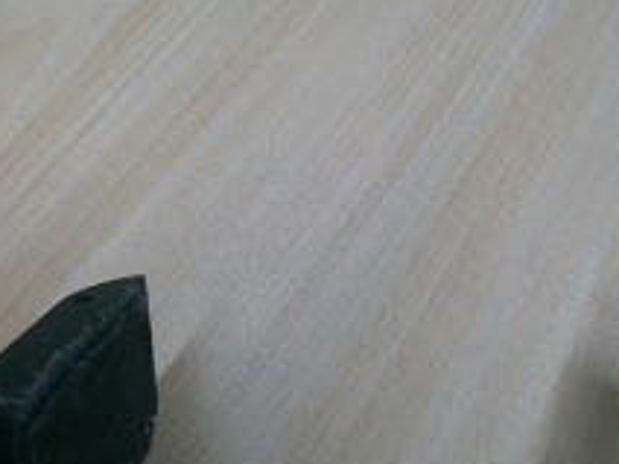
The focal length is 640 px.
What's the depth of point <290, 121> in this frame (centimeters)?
I'd say 14 cm.

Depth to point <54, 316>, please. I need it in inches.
Its depth is about 3 in.

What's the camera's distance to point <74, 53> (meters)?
It's about 0.15 m away.

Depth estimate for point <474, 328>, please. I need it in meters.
About 0.11 m from the camera.

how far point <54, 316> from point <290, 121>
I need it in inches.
3 in or so.

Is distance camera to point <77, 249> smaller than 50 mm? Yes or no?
no

